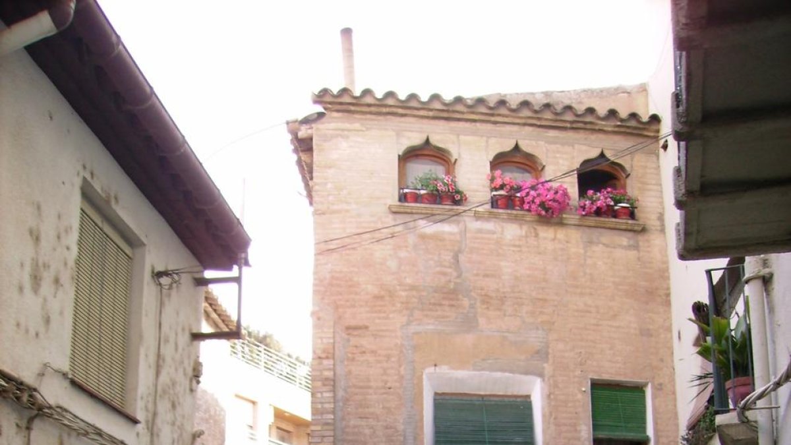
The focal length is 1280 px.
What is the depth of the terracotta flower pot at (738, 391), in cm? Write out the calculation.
Opposite edges: (727, 395), (754, 386)
True span: about 20.2 cm
Span in the image = sqrt((754 - 727)^2 + (395 - 386)^2) = 28 px
Depth = focal length * true span / span in the image = 1280 * 20.2 / 28 = 923.4 cm
